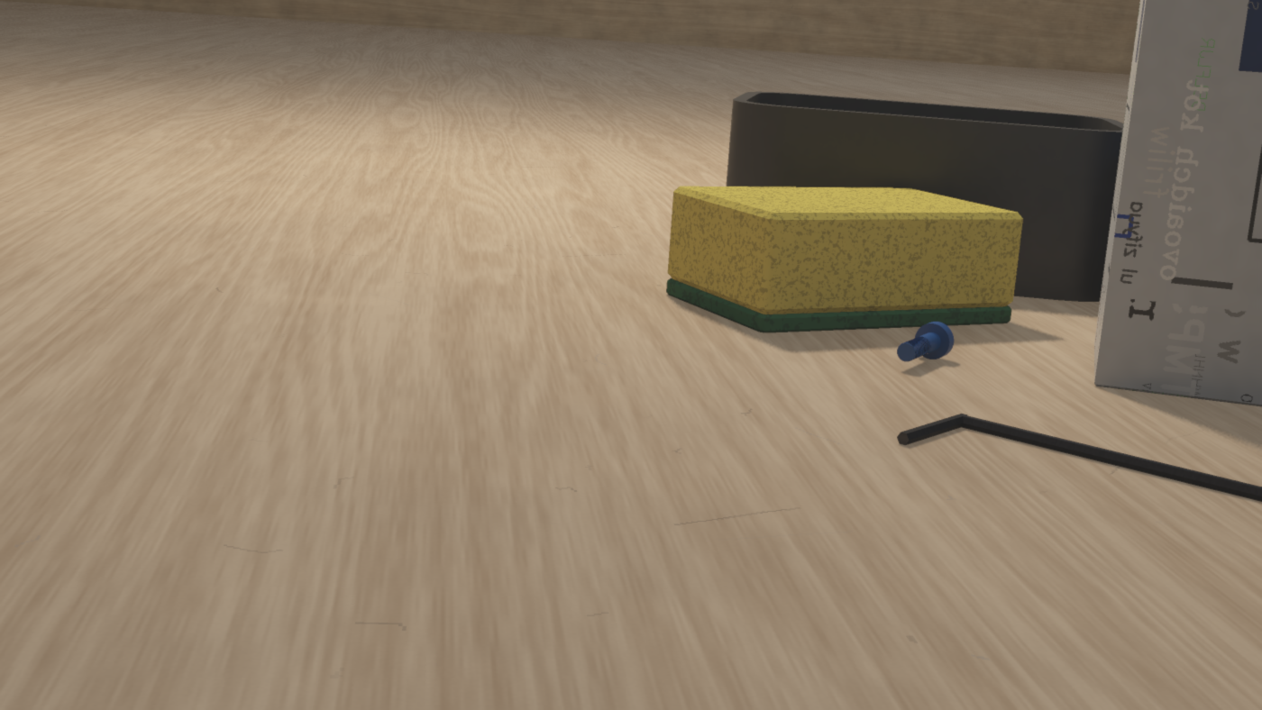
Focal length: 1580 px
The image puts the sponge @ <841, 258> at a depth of 522 mm.
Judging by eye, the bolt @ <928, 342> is 482 mm from the camera.
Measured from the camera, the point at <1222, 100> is 446 mm away.
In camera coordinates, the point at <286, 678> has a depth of 238 mm.
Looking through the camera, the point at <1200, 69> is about 446 mm away.
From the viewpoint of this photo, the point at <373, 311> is 509 mm away.
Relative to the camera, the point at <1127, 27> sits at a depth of 4163 mm.
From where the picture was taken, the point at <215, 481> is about 328 mm away.
